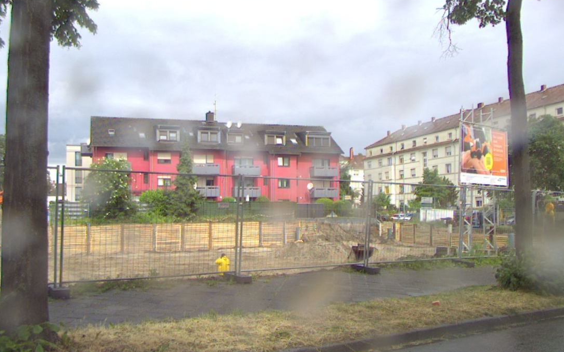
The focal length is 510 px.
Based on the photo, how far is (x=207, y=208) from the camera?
176 feet

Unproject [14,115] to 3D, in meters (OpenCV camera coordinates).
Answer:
(-2.40, -0.53, 4.34)

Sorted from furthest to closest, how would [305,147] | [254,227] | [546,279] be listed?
[305,147] → [254,227] → [546,279]

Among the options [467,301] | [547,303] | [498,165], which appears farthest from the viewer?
[498,165]

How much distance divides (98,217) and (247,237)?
15.3 metres

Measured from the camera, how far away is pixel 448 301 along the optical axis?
8.03 meters

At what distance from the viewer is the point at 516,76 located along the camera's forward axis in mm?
9972

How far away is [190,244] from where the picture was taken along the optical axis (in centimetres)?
4769

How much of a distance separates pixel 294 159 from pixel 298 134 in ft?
13.0

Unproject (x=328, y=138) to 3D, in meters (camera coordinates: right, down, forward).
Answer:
(6.18, -5.10, 74.86)

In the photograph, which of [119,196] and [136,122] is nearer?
[119,196]

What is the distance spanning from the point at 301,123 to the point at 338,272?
6756 cm

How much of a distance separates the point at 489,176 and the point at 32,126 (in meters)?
18.2

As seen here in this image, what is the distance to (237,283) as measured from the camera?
927 cm

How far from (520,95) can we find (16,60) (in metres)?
8.61

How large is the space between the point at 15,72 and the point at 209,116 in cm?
6849

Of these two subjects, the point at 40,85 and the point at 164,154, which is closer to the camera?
the point at 40,85

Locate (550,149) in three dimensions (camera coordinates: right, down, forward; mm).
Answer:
(23693, -2164, 50660)

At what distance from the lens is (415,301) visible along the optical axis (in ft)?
25.9

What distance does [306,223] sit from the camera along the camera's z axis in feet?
189

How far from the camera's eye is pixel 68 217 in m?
45.7

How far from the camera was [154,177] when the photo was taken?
62.2 m

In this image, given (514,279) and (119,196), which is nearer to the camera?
(514,279)
